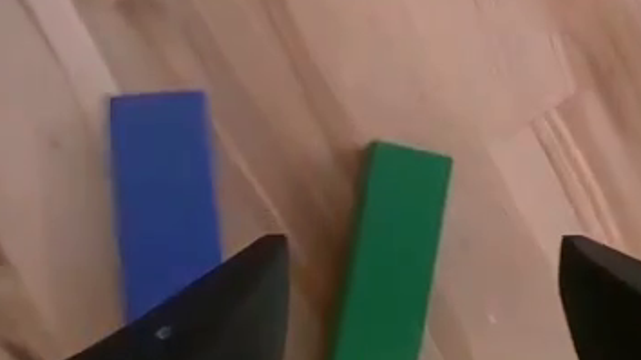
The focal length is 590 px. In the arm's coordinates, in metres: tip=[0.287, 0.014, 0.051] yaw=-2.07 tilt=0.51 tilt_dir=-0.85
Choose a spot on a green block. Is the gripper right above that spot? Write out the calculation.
Green block: at (386, 281)
Where the gripper would land: (387, 248)
Error right in the picture ≈ 0.000 m
Error up in the picture ≈ -0.008 m
Picture right, in the arm's axes = (cos(yaw), sin(yaw)) = (cos(-2.07), sin(-2.07)) = (-0.479, -0.878)
Picture up, in the arm's axes = (-sin(yaw), cos(yaw)) = (0.878, -0.479)
Move = error right × picture right + error up × picture up = 0.000 × (-0.479, -0.878) + (-0.008) × (0.878, -0.479) = (-0.007, 0.004) m
New position = tip + move = (0.287, 0.014) + (-0.007, 0.004) = (0.280, 0.018) m
Distance to move = √((-0.007)² + 0.004²) = 0.008 m
Lined up (within 0.02 m)? 0.008 < 0.02, so yes
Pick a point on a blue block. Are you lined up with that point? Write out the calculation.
Blue block: at (163, 203)
Where the gripper would land: (387, 248)
Error right in the picture ≈ -0.058 m
Error up in the picture ≈ 0.012 m
Picture right, in the arm's axes = (cos(yaw), sin(yaw)) = (cos(-2.07), sin(-2.07)) = (-0.479, -0.878)
Picture up, in the arm's axes = (-sin(yaw), cos(yaw)) = (0.878, -0.479)
Move = error right × picture right + error up × picture up = -0.058 × (-0.479, -0.878) + 0.012 × (0.878, -0.479) = (0.038, 0.045) m
New position = tip + move = (0.287, 0.014) + (0.038, 0.045) = (0.325, 0.059) m
Distance to move = √(0.038² + 0.045²) = 0.059 m
Lined up (within 0.02 m)? 0.059 ≥ 0.02, so no
